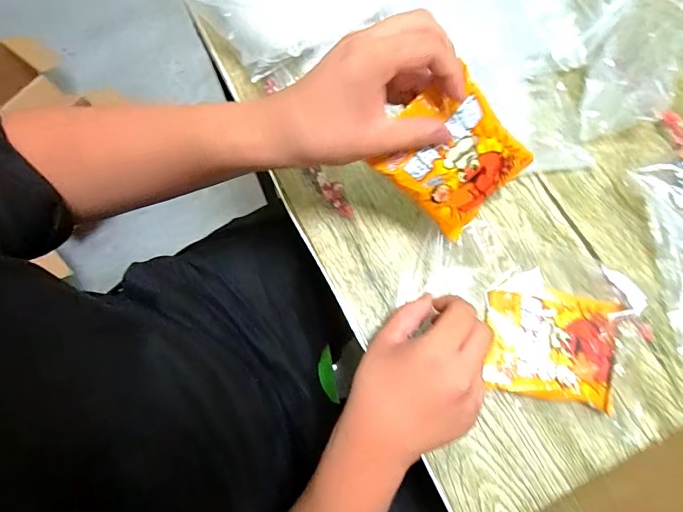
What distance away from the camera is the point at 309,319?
53.0cm

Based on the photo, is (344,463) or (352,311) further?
(352,311)

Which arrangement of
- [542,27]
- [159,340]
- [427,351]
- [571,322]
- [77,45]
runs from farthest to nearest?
1. [77,45]
2. [542,27]
3. [571,322]
4. [159,340]
5. [427,351]

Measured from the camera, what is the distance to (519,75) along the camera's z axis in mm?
428

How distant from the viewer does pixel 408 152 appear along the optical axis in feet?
1.012

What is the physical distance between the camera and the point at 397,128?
283mm

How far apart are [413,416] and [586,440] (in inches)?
6.73

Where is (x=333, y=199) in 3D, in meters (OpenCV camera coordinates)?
(-0.008, -0.054, 0.403)

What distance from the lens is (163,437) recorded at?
31.9 cm

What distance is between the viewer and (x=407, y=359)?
294 mm

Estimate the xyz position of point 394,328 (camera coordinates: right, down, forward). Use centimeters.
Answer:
(4.0, 5.5, 32.6)

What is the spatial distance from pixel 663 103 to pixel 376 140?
1.005 ft

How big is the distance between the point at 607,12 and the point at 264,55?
1.130ft

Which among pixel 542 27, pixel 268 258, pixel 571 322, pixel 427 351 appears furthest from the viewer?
pixel 268 258

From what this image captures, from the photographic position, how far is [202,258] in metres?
0.537

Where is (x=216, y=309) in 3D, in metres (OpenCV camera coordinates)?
(-0.135, 0.058, 0.462)

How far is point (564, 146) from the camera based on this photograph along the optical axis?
41.5 cm

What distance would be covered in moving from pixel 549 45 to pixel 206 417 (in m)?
0.477

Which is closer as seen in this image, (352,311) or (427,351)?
(427,351)

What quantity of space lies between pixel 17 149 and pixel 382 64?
0.839 feet

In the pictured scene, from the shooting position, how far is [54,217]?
30.6 centimetres

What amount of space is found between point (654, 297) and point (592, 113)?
17.7 cm

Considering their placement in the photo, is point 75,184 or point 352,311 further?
point 352,311
